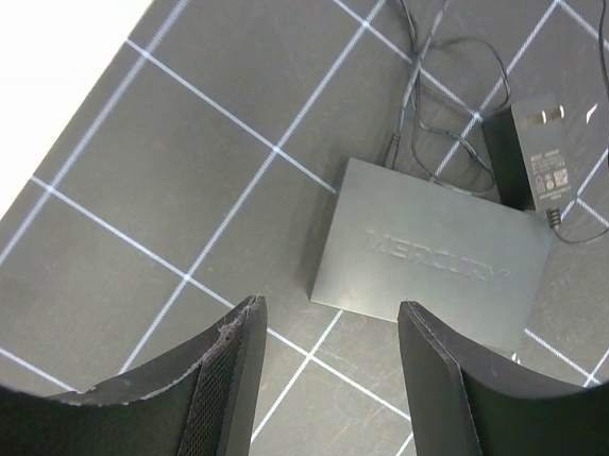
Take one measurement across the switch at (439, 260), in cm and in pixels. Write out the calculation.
Physical size ≈ 16.0 cm
Edge pixels: (328, 228), (537, 288)
Size in pixels = √((537 − 328)² + (288 − 228)²) = 217 px
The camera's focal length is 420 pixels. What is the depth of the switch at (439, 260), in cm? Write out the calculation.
Depth = focal length × physical size / size in pixels = 420 × 16.0 / 217 = 31.0 cm
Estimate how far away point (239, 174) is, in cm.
28.7
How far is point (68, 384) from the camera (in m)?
0.282
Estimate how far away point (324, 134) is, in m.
0.293
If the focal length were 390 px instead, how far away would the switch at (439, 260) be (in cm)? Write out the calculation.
Depth = focal length × physical size / size in pixels = 390 × 16.0 / 217 = 28.8 cm
